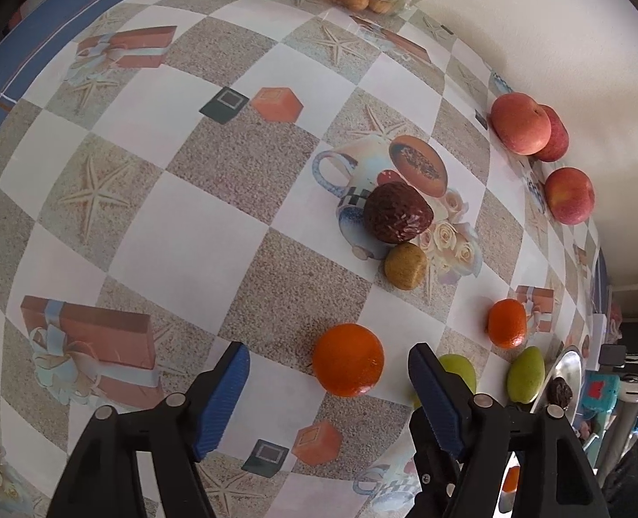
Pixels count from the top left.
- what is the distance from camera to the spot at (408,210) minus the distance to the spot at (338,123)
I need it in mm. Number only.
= -29
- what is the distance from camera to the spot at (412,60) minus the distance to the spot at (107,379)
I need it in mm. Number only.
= 96
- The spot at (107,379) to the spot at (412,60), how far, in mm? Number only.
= 327
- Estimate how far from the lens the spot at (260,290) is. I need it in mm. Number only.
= 131
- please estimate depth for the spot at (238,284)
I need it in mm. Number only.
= 127
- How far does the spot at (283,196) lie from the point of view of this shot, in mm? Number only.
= 140
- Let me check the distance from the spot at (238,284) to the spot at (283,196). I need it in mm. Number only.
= 51
